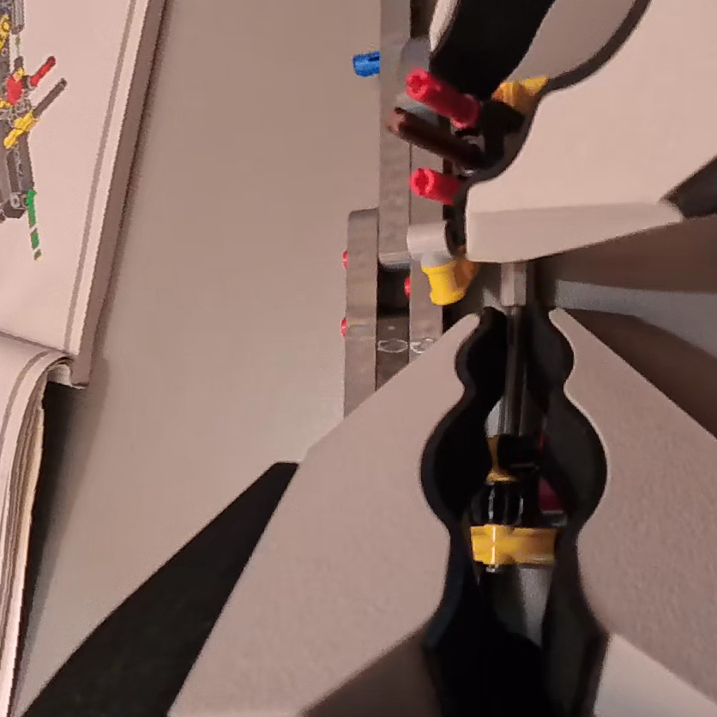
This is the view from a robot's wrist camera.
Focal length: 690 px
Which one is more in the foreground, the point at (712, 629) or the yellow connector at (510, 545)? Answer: The point at (712, 629) is nearer the lens.
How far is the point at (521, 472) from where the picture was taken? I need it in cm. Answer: Maybe 13.3 cm.
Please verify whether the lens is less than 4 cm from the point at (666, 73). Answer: Nope.
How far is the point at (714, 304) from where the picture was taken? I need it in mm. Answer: About 126 mm from the camera.
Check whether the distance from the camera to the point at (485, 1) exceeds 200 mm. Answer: Nope.
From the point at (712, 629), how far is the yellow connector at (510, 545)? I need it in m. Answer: About 0.069 m apart.
